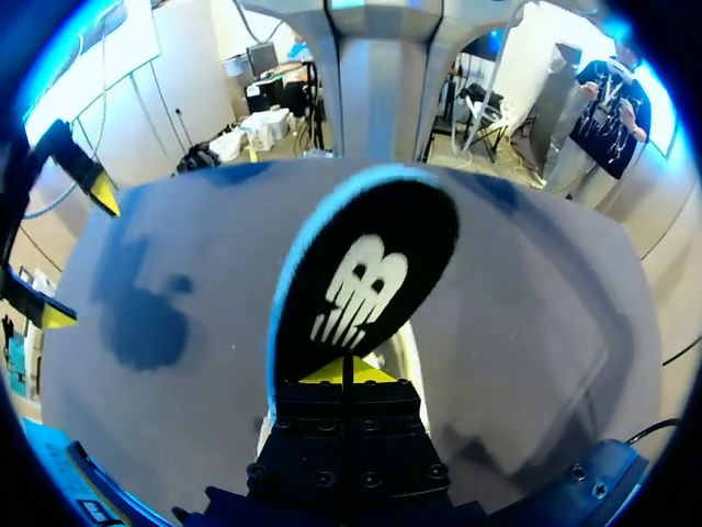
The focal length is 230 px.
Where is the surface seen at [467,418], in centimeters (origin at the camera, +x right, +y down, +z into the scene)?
(10.6, 13.4, 15.5)

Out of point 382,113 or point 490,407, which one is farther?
point 382,113

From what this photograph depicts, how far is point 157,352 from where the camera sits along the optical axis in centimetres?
18.7

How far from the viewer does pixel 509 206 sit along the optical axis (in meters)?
0.292

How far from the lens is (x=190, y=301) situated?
0.223 meters

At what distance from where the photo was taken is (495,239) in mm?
258

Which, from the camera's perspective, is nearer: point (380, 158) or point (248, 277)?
point (248, 277)

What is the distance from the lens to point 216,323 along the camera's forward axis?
0.210 m

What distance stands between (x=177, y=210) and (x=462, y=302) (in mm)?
446

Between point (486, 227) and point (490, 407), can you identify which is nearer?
point (490, 407)

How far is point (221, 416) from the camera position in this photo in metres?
0.159

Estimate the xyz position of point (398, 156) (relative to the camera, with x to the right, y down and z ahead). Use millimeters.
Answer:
(150, -341, 636)

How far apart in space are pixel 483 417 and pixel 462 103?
95.58 inches

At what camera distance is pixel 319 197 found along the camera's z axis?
301mm

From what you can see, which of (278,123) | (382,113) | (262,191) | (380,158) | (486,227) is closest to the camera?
(486,227)

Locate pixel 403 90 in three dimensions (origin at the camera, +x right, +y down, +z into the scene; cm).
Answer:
(13.6, -44.9, 44.7)

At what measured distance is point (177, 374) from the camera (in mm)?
177

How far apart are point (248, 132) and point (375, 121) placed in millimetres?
1703

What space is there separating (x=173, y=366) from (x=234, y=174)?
0.320m

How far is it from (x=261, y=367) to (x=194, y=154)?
229.2cm

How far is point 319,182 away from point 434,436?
33.6 cm

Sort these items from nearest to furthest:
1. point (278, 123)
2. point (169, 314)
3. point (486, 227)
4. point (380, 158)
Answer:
point (169, 314) < point (486, 227) < point (380, 158) < point (278, 123)

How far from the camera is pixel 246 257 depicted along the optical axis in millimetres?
252
